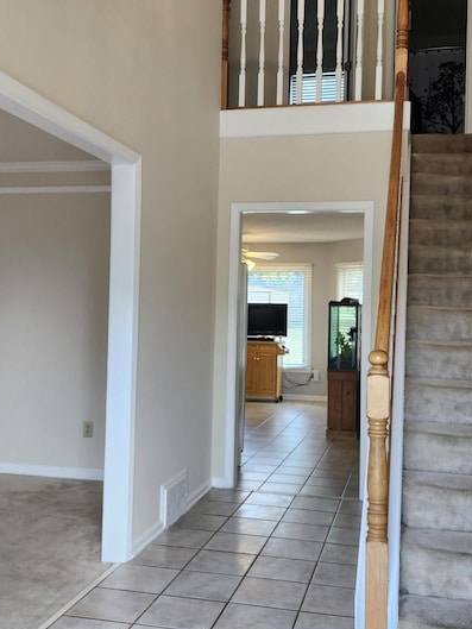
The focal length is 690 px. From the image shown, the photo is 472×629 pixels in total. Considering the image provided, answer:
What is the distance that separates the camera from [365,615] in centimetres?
254

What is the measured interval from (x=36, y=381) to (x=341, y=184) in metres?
2.73

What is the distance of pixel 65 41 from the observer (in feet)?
9.04

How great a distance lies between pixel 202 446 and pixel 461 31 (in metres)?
6.71

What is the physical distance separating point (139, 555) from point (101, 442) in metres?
1.73

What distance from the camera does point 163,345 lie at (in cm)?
394

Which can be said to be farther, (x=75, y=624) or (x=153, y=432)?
(x=153, y=432)

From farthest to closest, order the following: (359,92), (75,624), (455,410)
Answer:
(359,92) → (455,410) → (75,624)

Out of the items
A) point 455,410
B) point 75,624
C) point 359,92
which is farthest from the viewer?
point 359,92

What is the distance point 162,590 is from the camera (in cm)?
318

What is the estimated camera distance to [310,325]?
10.9 metres

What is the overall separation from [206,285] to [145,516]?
1.69 metres

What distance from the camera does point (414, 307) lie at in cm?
397

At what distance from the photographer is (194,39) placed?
4.41 meters

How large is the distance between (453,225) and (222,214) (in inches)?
63.9

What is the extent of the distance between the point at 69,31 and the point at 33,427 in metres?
3.36

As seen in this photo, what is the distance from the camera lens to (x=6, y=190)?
17.7 feet

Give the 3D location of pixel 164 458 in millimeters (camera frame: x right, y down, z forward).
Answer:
(-411, 831, 4001)

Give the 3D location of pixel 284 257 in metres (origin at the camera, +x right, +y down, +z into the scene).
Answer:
(0.77, -0.90, 10.90)

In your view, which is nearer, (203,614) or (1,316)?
(203,614)

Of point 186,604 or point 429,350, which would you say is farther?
point 429,350

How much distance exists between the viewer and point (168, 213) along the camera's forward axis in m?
3.97

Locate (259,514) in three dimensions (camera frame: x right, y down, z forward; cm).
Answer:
(15, 127, 439)
